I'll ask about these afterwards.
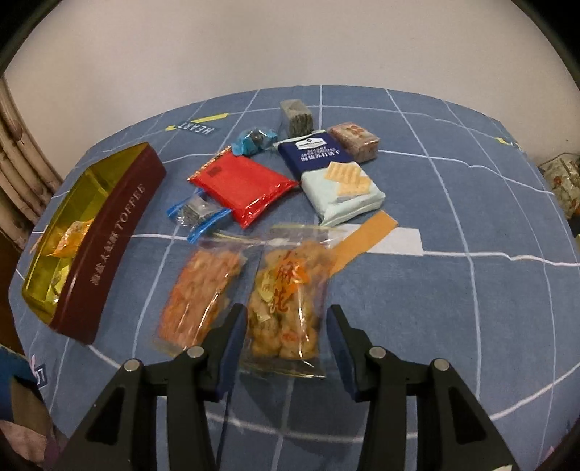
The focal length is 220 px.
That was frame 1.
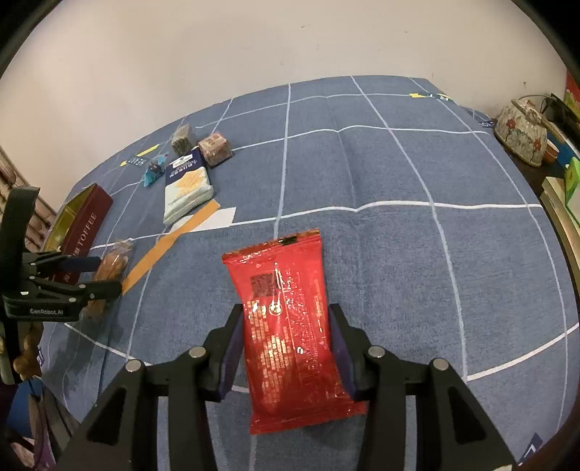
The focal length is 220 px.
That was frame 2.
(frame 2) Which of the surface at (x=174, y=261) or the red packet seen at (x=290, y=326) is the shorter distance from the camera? I'd say the red packet seen at (x=290, y=326).
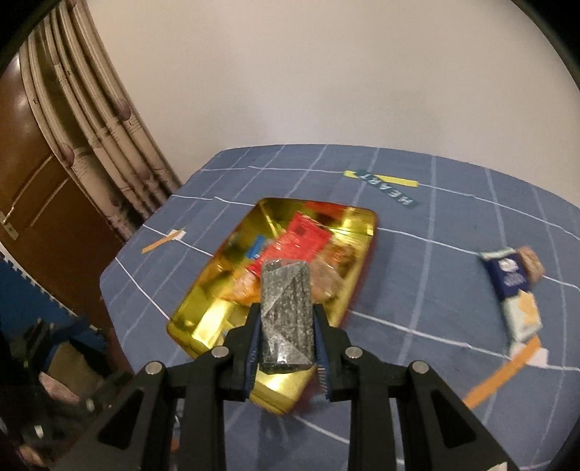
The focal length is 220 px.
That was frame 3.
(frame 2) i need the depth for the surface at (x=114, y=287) Depth: 6.8 inches.
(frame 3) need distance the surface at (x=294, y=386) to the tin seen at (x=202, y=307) Around 6.0 inches.
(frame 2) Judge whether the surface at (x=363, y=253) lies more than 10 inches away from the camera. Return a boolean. False
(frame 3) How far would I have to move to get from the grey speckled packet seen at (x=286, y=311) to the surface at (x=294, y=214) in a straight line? approx 9.1 inches
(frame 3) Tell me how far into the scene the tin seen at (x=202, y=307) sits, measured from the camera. 10.7 inches from the camera.
